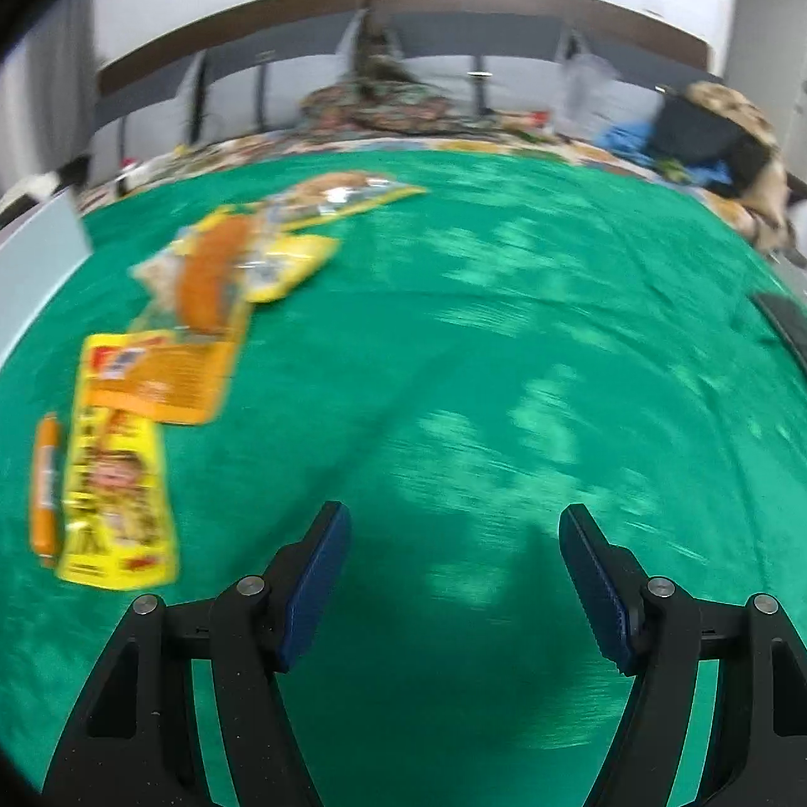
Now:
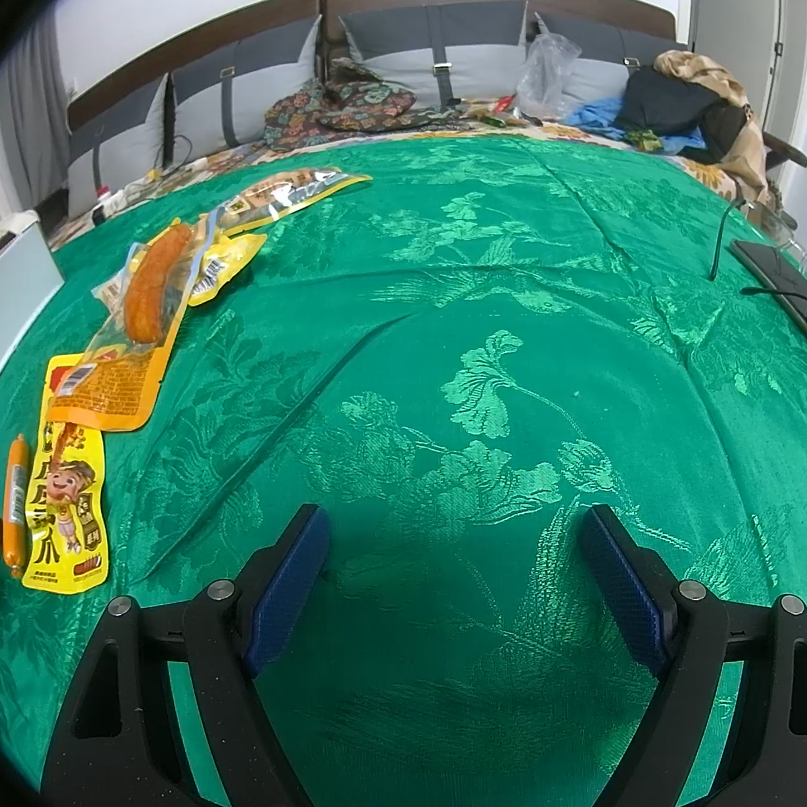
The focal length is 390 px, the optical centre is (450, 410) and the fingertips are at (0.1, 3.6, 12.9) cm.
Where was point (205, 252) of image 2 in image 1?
[265, 247]
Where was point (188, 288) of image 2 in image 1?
[247, 282]
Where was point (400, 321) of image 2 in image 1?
[468, 345]
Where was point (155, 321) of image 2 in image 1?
[215, 313]
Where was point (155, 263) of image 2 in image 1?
[215, 252]
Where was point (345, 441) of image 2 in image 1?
[425, 455]
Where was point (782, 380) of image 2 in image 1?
[789, 427]
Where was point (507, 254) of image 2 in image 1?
[561, 288]
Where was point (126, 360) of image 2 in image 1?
[183, 350]
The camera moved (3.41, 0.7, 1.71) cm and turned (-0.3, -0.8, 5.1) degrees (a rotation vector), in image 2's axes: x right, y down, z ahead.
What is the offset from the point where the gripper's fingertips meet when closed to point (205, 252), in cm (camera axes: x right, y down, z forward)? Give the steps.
In image 1: (265, 247)
Lens distortion: too large to triangulate
Depth by eye ≈ 20.5 cm
Right of the camera ≈ -16.2 cm
Down from the camera ≈ -10.5 cm
From the fingertips = (right, down, depth) - fingertips = (-16.2, -10.5, 20.5) - (0.1, 3.6, 12.9) = (-16.3, -14.1, 7.6) cm
Between the fingers? no
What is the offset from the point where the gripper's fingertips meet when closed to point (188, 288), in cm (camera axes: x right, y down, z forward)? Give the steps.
In image 1: (247, 282)
Lens distortion: too large to triangulate
Depth by eye ≈ 18.9 cm
Right of the camera ≈ -15.9 cm
Down from the camera ≈ -7.4 cm
From the fingertips = (right, down, depth) - fingertips = (-15.9, -7.4, 18.9) - (0.1, 3.6, 12.9) = (-16.0, -11.0, 6.0) cm
Between the fingers? no
